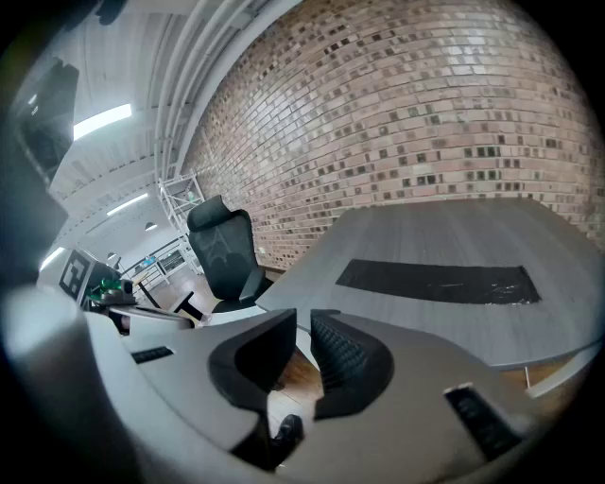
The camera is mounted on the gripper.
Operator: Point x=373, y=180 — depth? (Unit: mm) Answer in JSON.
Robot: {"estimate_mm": 740}
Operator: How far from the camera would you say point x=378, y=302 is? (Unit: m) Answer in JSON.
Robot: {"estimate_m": 0.261}
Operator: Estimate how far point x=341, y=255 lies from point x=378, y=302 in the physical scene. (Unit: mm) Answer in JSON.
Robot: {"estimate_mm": 221}
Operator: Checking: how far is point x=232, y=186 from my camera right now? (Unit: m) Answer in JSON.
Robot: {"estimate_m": 1.567}
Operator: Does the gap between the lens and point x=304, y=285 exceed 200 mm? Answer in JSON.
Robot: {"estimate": true}
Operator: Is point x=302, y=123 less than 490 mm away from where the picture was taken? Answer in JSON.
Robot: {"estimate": false}
